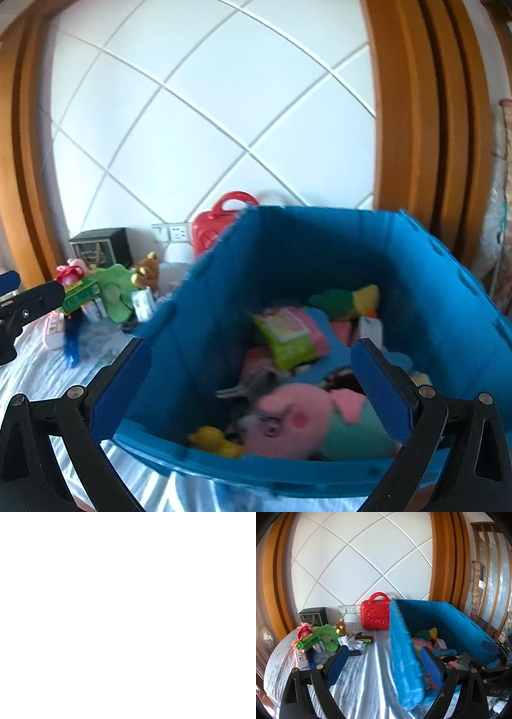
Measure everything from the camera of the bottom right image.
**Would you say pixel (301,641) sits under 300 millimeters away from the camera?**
No.

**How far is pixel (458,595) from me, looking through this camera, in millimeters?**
Its depth is about 750 millimeters.

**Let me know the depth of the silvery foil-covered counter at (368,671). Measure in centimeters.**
The silvery foil-covered counter at (368,671) sits about 46 centimeters away.

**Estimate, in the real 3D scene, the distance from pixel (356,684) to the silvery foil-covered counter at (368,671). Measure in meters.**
0.10 meters or so.

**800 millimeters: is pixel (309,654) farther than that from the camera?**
No.

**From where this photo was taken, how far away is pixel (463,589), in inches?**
28 inches.

